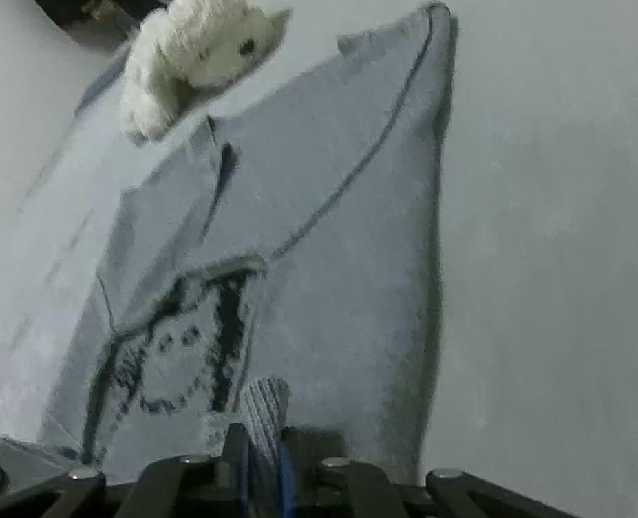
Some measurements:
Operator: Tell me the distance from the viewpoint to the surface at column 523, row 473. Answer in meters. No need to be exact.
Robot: Approximately 0.14 meters.
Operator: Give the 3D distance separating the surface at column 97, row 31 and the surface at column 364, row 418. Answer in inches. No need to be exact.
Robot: 104 inches or so.
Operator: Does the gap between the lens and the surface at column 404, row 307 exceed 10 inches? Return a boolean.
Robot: false
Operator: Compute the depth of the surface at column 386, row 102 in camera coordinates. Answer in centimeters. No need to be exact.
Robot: 28 centimeters, roughly.
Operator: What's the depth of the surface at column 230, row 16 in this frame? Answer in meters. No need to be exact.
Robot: About 0.50 meters from the camera.
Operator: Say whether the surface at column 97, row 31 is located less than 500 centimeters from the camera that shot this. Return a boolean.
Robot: true
